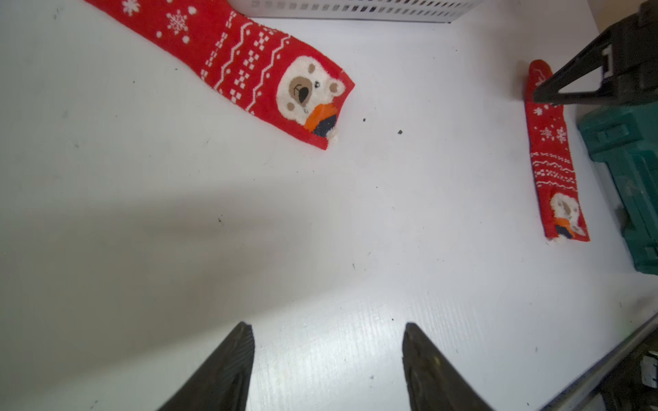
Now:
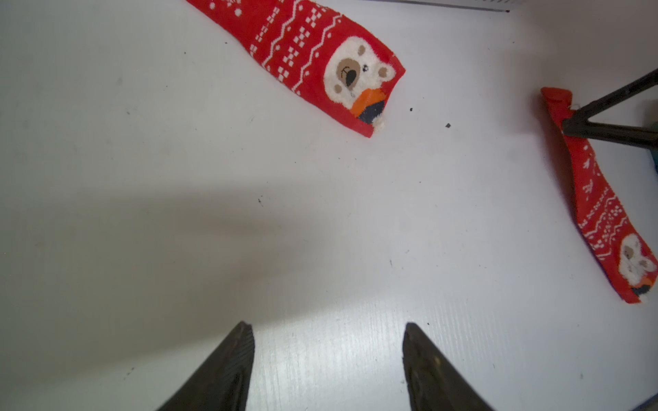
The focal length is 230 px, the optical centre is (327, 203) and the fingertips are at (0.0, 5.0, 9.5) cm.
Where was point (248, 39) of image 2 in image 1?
[198, 64]
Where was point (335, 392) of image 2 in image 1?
[307, 396]
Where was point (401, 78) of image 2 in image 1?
[351, 92]
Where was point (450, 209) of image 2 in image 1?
[407, 209]
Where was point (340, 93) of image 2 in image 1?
[293, 110]
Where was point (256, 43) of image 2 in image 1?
[206, 68]
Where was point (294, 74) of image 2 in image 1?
[247, 95]
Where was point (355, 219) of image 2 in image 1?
[317, 227]
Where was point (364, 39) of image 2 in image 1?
[313, 58]
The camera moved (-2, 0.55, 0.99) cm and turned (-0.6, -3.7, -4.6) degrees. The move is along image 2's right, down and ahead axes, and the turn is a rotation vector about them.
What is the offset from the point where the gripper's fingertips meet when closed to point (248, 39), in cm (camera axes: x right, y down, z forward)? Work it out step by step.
In image 1: (198, 64)
Lens distortion: small
Corrected for the turn = (198, 64) rotated by (0.6, 3.7, 4.6) degrees = (227, 56)
Parallax in x = 227 - 248 = -21 px
Pixels from centre = 227 - 327 = -100 px
Depth = (focal length * move right - pixels from centre * move ahead) / parallax = (230 * (-2) - (-100) * 0.99) / (-21) = (-460 - (-99)) / (-21) = -361 / (-21) = 17.2 cm
Right of the camera ~ -5.9 cm
Down from the camera ~ -11.5 cm
From the fingertips = (right, down, depth) - fingertips = (-5.9, -11.5, 17.2) - (0.0, 5.0, 9.5) = (-5.9, -16.5, 7.7) cm
Would the fingertips close on that exact spot? no
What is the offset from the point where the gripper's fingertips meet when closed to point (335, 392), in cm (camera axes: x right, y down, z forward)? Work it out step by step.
In image 1: (307, 396)
Lens distortion: small
Corrected for the turn = (307, 396) rotated by (0.6, 3.7, 4.6) degrees = (307, 389)
Parallax in x = 307 - 335 = -28 px
Pixels from centre = 307 - 327 = -20 px
Depth = (focal length * move right - pixels from centre * move ahead) / parallax = (230 * (-2) - (-20) * 0.99) / (-28) = (-460 - (-19.8)) / (-28) = -440.2 / (-28) = 15.7 cm
Right of the camera ~ 0.5 cm
Down from the camera ~ 12.1 cm
From the fingertips = (right, down, depth) - fingertips = (0.5, 12.1, 15.7) - (0.0, 5.0, 9.5) = (0.5, 7.1, 6.2) cm
Would the fingertips close on that exact spot? no
